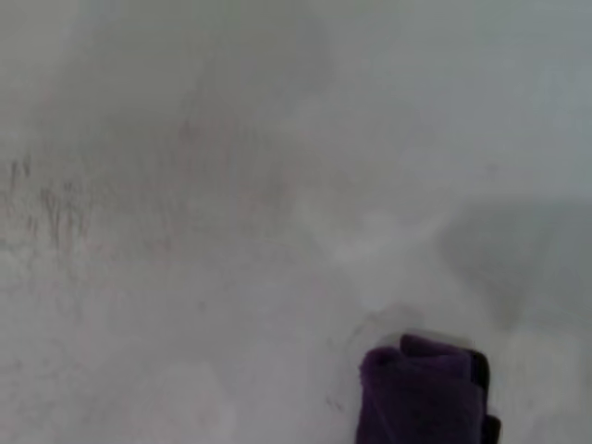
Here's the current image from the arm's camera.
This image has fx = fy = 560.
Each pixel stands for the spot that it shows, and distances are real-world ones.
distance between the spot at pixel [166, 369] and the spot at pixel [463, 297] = 11cm
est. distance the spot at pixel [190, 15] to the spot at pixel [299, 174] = 9cm
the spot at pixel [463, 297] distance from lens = 21cm
